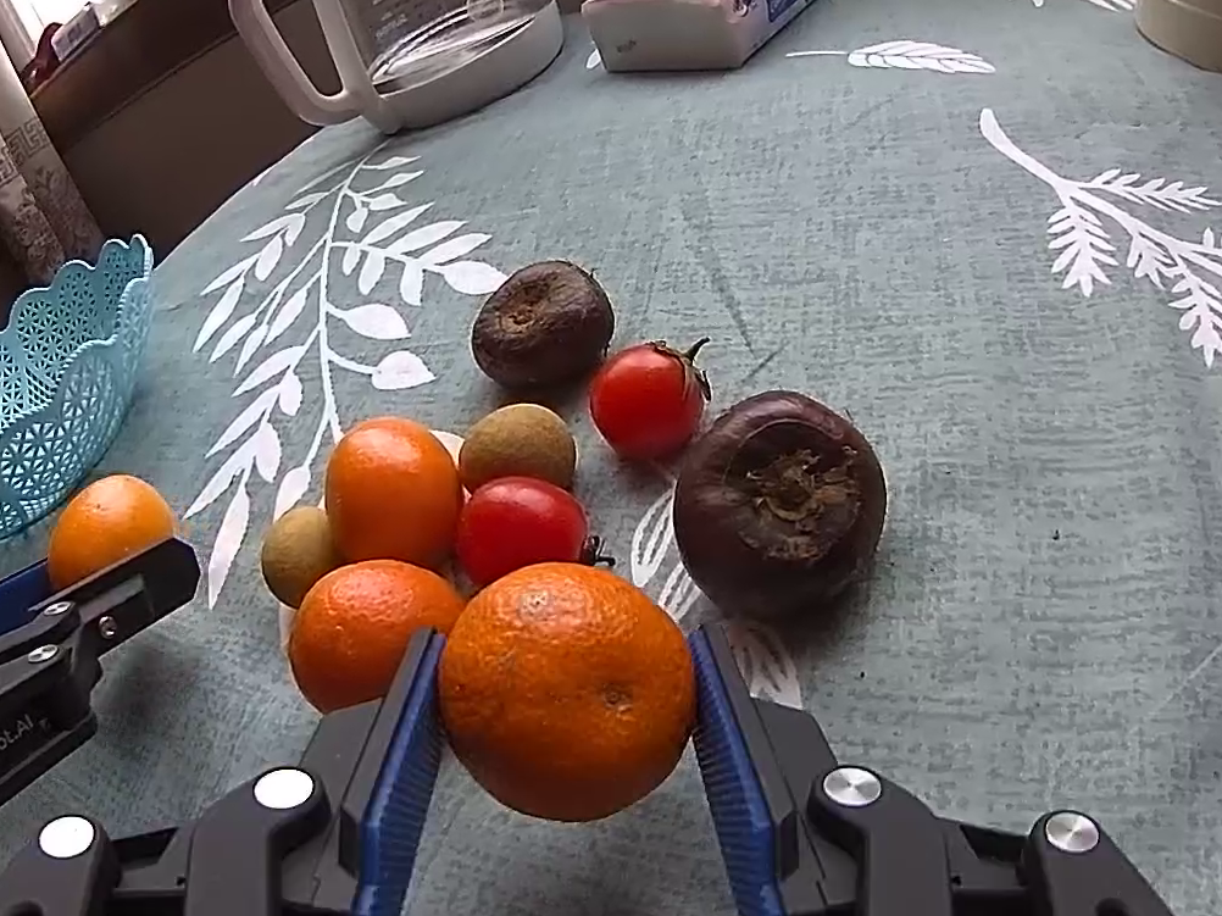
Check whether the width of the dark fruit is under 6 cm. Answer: Yes
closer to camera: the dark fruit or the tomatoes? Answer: dark fruit
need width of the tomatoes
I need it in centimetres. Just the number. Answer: 3
